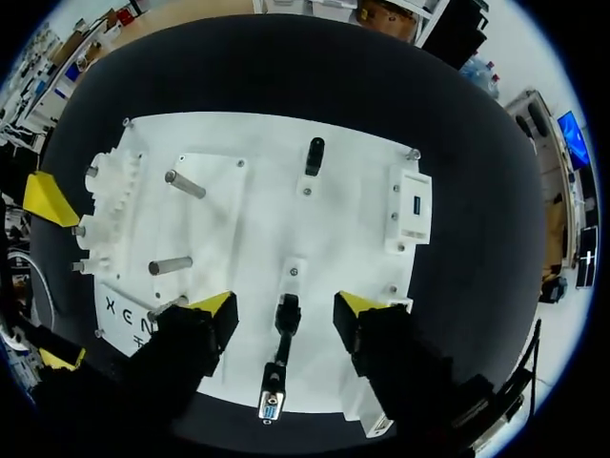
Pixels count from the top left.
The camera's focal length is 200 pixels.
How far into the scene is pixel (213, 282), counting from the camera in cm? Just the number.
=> 13.0
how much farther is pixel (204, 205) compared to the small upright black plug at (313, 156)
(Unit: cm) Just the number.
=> 3.0
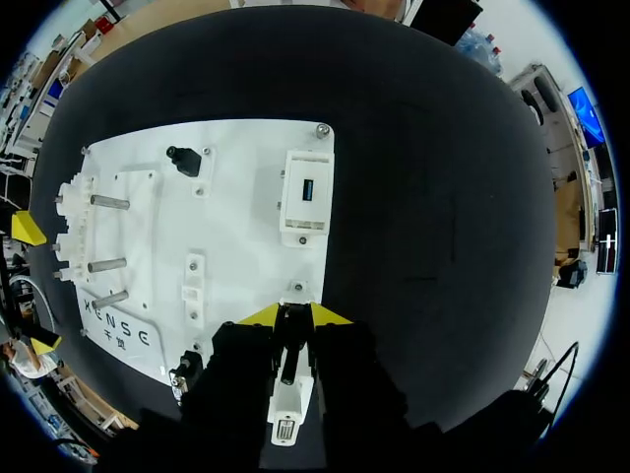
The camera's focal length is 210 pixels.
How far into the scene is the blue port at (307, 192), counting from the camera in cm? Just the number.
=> 11.9
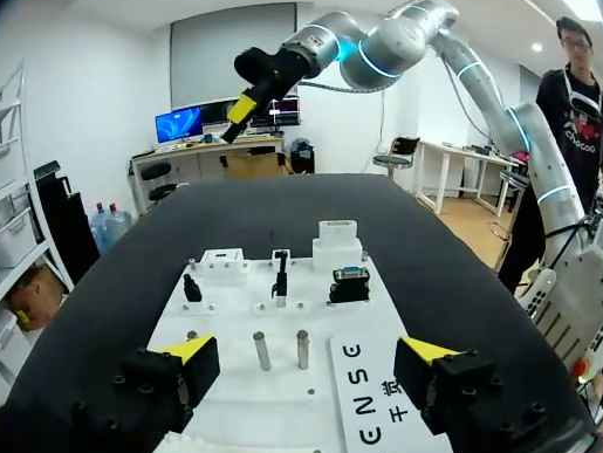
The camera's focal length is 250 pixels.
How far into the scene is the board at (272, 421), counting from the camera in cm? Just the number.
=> 13.0
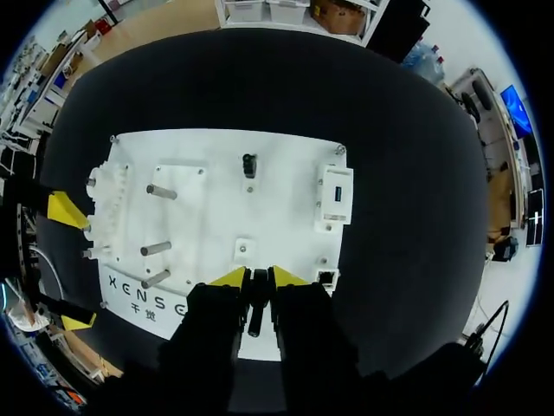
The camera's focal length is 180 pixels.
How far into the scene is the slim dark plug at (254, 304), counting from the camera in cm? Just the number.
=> 8.5
